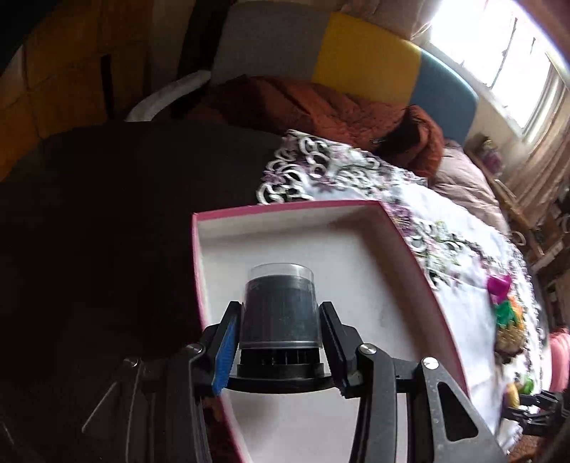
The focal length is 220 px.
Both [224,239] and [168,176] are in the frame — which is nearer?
[224,239]

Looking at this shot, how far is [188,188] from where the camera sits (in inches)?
8.61

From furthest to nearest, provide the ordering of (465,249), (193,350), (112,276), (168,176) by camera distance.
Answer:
1. (465,249)
2. (168,176)
3. (112,276)
4. (193,350)

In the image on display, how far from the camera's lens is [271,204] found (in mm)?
183

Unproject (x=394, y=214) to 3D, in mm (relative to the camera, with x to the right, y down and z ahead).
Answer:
(157, -47, 268)

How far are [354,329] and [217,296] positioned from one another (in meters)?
0.105

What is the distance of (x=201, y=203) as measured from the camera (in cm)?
21.0

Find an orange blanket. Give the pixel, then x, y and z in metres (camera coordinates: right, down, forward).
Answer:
(321,107), at (0.112, -0.387, 0.503)

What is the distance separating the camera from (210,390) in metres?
0.061

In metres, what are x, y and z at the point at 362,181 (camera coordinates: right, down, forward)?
(0.115, -0.093, 0.281)

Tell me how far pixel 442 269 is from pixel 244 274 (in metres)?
0.245

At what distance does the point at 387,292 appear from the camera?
7.34 inches

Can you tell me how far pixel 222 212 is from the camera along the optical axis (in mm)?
170

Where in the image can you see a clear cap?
[280,313]

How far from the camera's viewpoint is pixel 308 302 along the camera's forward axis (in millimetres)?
107

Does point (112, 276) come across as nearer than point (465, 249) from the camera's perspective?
Yes

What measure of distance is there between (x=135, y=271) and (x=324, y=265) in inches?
6.52

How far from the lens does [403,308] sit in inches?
7.06

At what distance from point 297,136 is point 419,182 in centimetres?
26.2
